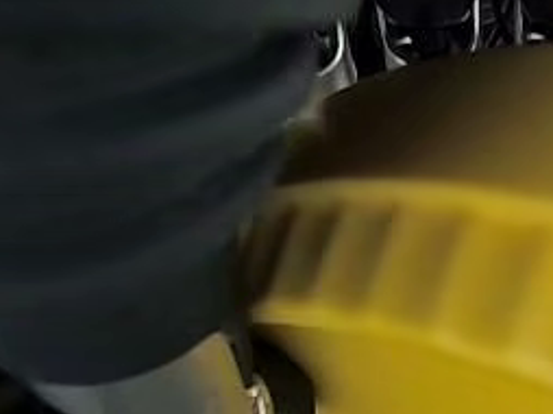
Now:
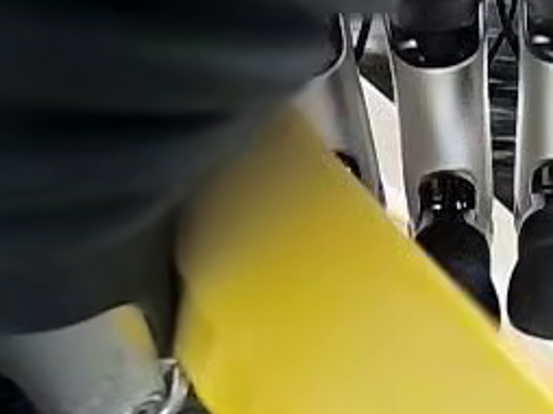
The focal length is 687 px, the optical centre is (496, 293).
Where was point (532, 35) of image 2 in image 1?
on the gripper
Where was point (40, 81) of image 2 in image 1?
on the gripper
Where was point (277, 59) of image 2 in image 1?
on the gripper
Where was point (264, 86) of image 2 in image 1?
on the gripper
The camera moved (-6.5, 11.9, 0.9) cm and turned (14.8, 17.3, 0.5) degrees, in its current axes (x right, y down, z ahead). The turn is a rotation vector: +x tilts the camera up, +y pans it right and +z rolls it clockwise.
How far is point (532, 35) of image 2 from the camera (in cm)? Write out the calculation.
In image 1: it moves with the camera, so can't triangulate
Depth by eye ≈ 12.0 cm
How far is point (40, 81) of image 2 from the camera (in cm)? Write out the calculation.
In image 1: it moves with the camera, so can't triangulate
Depth by eye ≈ 6.0 cm
